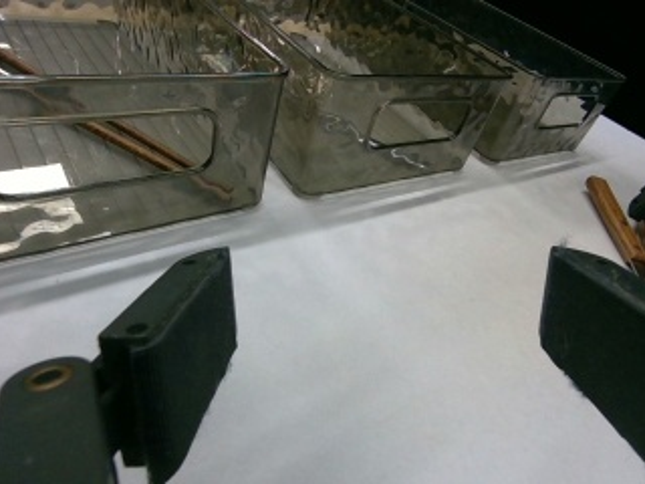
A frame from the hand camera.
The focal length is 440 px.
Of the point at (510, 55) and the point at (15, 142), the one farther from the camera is the point at (510, 55).
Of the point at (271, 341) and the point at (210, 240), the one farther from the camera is the point at (210, 240).
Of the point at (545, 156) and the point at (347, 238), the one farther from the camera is the point at (545, 156).
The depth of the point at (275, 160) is 271 millimeters.
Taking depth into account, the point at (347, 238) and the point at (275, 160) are 70 millimeters apart.
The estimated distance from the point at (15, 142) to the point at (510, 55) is 457 millimeters.
